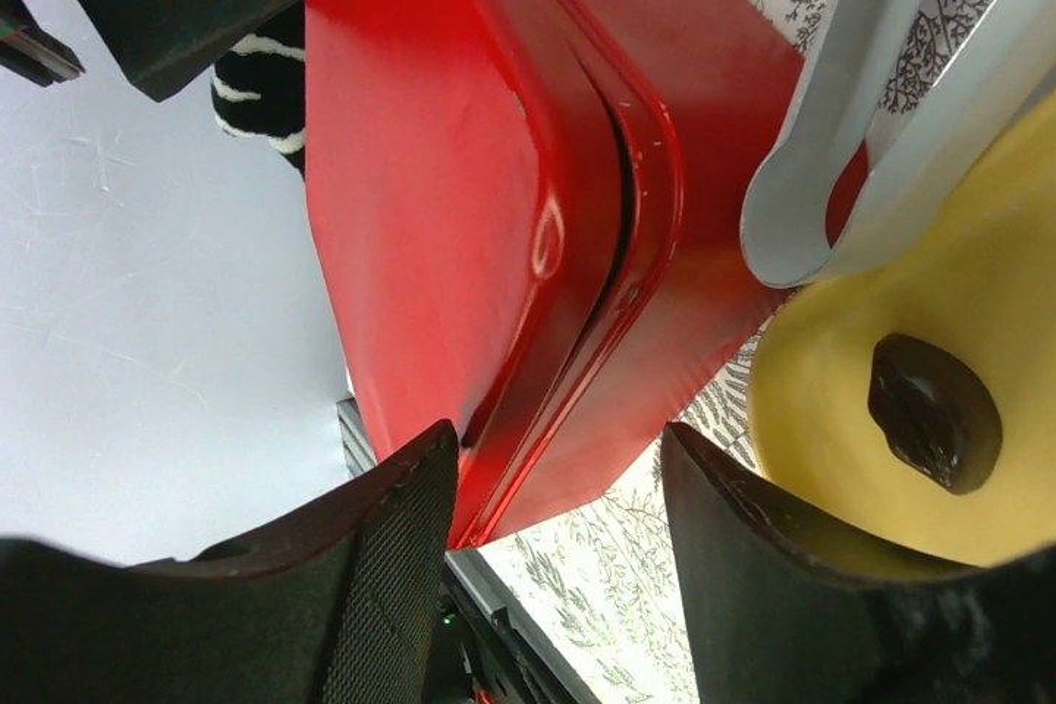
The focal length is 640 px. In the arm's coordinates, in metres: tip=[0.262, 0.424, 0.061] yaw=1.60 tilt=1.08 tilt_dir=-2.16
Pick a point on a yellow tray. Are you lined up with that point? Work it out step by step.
Yellow tray: pixel (1036, 285)
Going straight down, the gripper lands at: (728, 388)
Error right in the image ≈ 0.069 m
Error up in the image ≈ 0.042 m
Image right, in the arm's axes = (cos(yaw), sin(yaw)) = (cos(1.60), sin(1.60)) = (-0.029, 1.000)
Image up, in the arm's axes = (-sin(yaw), cos(yaw)) = (-1.000, -0.029)
Move = error right * image right + error up * image up = 0.069 * (-0.029, 1.000) + 0.042 * (-1.000, -0.029) = (-0.044, 0.068) m
New position = tip + move = (0.262, 0.424) + (-0.044, 0.068) = (0.218, 0.492) m
Distance to move = sqrt((-0.044)^2 + 0.068^2) = 0.081 m
Lined up (within 0.02 m)? 0.081 >= 0.02, so no
